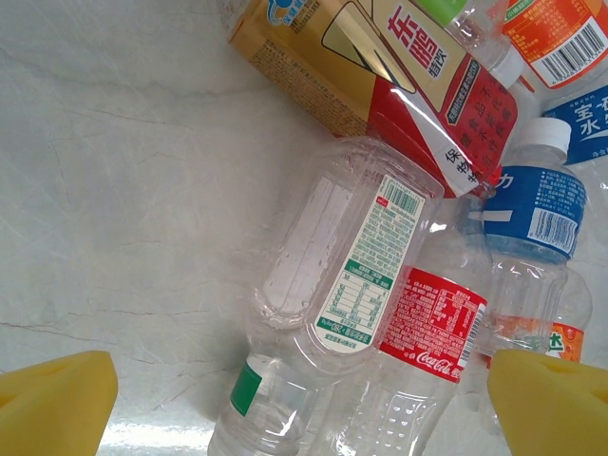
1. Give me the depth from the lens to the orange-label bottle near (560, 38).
Roughly 22.4 cm.
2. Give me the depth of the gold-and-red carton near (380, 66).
Roughly 15.2 cm.
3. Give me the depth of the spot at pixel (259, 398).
Roughly 16.4 cm.
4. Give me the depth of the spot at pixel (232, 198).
Roughly 19.2 cm.
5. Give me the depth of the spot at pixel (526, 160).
Roughly 23.2 cm.
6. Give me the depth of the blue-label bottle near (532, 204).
Roughly 21.9 cm.
